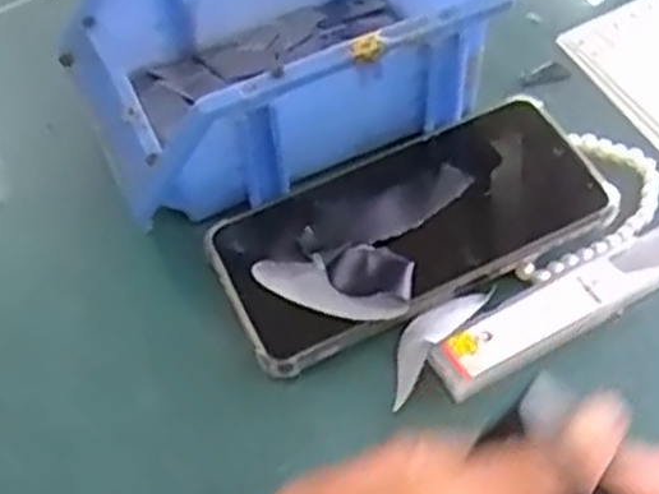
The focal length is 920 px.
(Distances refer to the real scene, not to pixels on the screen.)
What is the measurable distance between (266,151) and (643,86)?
202mm

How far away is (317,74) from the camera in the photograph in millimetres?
371

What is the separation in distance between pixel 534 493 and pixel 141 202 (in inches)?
8.50

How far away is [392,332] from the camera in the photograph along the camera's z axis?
37.5 centimetres

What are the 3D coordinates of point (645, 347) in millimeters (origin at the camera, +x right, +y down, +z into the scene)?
(127, 40, 366)

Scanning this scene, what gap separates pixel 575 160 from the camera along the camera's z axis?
405 mm

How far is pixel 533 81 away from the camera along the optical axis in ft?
1.507

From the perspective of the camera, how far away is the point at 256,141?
1.264ft

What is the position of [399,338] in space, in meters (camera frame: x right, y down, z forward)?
(0.028, 0.037, 0.374)

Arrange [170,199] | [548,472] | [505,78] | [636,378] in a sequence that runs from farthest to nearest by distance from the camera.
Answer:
[505,78]
[170,199]
[636,378]
[548,472]

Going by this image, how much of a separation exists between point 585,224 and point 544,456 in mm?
183

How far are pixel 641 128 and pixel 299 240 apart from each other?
0.181 metres

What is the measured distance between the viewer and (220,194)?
0.408 meters

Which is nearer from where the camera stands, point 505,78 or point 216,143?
point 216,143

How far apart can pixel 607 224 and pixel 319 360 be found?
0.139 m

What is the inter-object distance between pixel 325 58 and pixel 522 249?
0.376 feet

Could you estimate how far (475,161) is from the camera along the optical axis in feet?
1.343

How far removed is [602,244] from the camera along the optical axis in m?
0.397

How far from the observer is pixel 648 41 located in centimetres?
48.2

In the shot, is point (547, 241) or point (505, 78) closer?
point (547, 241)

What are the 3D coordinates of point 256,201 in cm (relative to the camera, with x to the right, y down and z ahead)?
(-3.3, -2.1, 41.5)

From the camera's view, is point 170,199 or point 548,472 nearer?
point 548,472

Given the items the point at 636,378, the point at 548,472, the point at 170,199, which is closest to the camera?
the point at 548,472
